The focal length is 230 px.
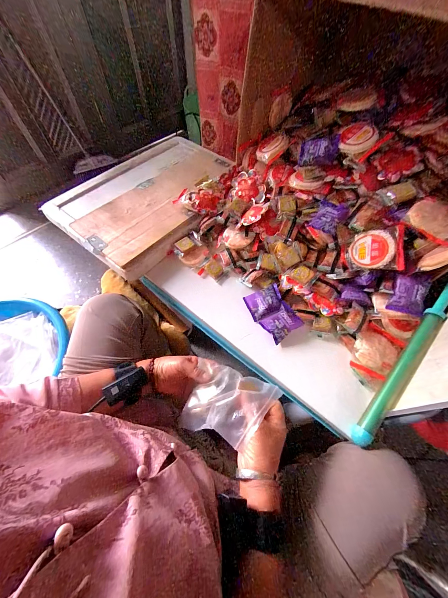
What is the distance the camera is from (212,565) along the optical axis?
223mm

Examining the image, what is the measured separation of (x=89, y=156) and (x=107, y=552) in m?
1.888

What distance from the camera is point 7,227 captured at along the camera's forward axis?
144.0 centimetres

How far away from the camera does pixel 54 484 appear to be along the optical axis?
0.199 meters

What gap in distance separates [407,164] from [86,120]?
157.8cm

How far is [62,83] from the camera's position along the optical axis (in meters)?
1.125

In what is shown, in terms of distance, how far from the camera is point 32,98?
119.0cm

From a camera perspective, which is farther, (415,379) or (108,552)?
(415,379)

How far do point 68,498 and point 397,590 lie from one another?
0.806 meters

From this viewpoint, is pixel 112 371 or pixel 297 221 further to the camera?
pixel 297 221

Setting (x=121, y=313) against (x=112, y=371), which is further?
(x=121, y=313)

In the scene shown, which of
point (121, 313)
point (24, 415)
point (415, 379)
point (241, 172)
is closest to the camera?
point (24, 415)

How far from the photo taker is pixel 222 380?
41.0 centimetres

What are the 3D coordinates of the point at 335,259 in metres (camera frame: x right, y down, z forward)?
(0.249, -0.089, 0.518)

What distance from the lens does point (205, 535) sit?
23.8 centimetres

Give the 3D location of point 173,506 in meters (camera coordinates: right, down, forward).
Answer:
(-0.053, 0.220, 0.244)

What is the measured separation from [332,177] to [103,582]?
26.79 inches

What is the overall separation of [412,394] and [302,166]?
19.92 inches

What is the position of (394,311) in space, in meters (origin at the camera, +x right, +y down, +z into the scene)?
(0.339, 0.026, 0.460)

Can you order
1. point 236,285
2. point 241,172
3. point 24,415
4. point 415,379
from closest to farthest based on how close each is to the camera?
point 24,415, point 415,379, point 236,285, point 241,172

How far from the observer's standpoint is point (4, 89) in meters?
1.128

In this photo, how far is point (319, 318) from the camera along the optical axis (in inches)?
19.77

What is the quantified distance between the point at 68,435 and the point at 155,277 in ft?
1.313
